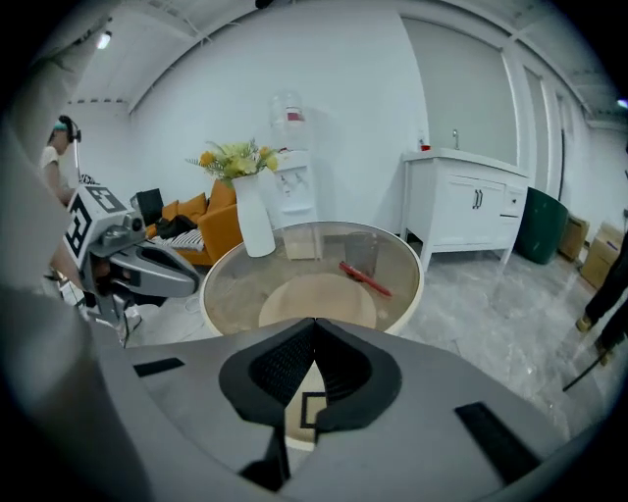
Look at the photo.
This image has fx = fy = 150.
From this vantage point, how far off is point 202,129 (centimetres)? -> 111.7 centimetres
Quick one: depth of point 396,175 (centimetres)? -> 109.1 centimetres
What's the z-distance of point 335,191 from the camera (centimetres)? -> 124.3 centimetres
